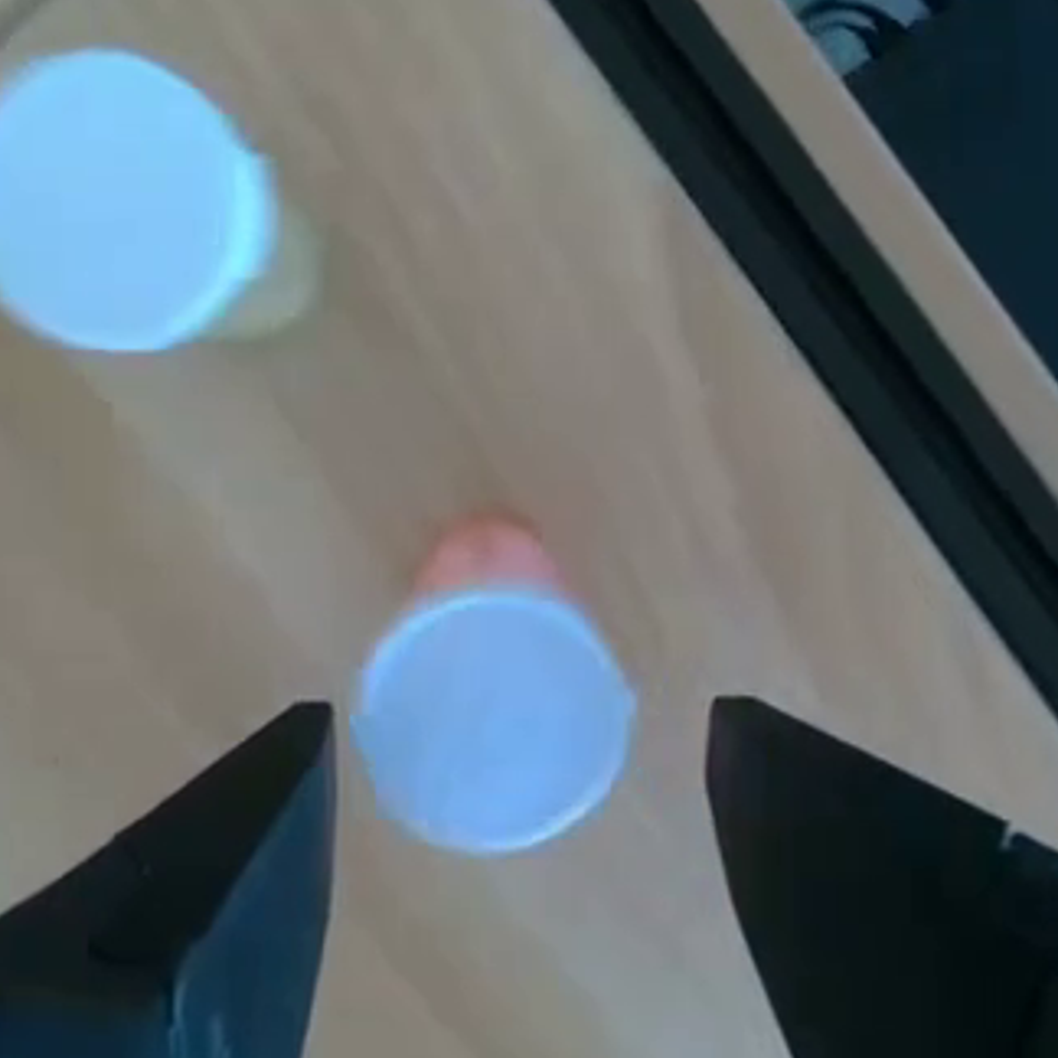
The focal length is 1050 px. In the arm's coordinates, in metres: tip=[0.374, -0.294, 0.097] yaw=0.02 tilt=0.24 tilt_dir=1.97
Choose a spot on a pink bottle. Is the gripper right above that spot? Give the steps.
Pink bottle: at (494, 710)
Where the gripper would land: (525, 754)
Gap right in the image ≈ -0.003 m
Gap up in the image ≈ 0.007 m
Image right, in the arm's axes = (cos(yaw), sin(yaw)) = (cos(0.02), sin(0.02)) = (1.000, 0.020)
Image up, in the arm's axes = (-sin(yaw), cos(yaw)) = (-0.020, 1.000)
Move = gap right * image right + gap up * image up = -0.003 * (1.000, 0.020) + 0.007 * (-0.020, 1.000) = (-0.003, 0.007) m
New position = tip + move = (0.374, -0.294) + (-0.003, 0.007) = (0.371, -0.287) m
Distance to move = sqrt((-0.003)^2 + 0.007^2) = 0.008 m
Lined up (within 0.02 m)? 0.008 < 0.02, so yes
